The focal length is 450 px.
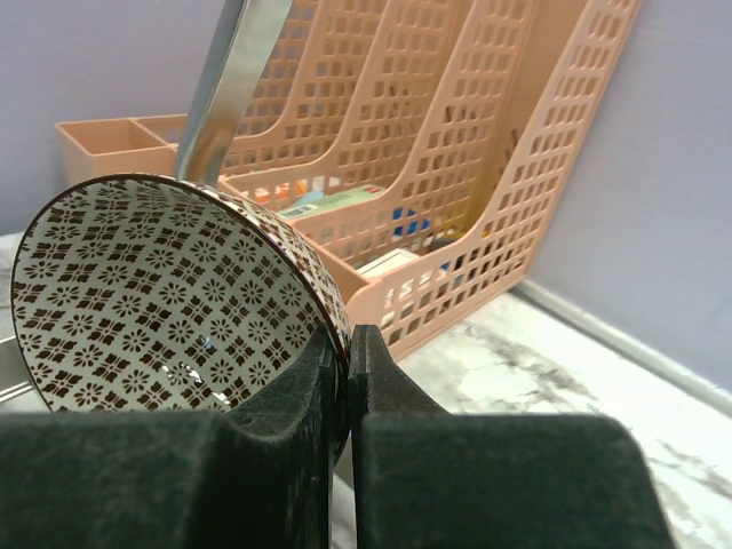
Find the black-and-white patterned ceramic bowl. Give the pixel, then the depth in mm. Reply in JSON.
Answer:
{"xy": [160, 297], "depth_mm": 164}

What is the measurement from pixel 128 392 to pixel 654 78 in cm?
41.5

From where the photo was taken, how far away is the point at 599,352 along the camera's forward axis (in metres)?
0.384

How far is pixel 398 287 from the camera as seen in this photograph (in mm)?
281

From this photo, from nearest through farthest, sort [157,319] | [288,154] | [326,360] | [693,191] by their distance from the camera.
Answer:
[326,360] → [157,319] → [693,191] → [288,154]

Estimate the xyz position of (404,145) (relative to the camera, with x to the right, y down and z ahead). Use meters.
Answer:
(0.039, -0.140, 0.481)

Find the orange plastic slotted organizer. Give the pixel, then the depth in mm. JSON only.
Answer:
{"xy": [458, 172], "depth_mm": 425}

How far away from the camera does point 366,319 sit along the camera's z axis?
10.53 inches

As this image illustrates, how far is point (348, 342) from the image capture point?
0.412 feet

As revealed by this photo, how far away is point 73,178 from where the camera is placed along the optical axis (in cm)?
38.5

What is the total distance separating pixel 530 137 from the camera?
31.5 centimetres

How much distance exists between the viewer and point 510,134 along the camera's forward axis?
43.4 centimetres

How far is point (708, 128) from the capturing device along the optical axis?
1.100ft

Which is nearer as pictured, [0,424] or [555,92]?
[0,424]

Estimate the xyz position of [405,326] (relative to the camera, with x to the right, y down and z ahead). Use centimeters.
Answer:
(2.6, 3.5, 31.6)

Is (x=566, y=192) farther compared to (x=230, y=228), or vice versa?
(x=566, y=192)

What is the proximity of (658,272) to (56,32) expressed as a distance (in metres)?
0.554

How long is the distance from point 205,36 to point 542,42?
1.102 ft

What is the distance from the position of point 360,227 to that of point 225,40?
21.7 centimetres
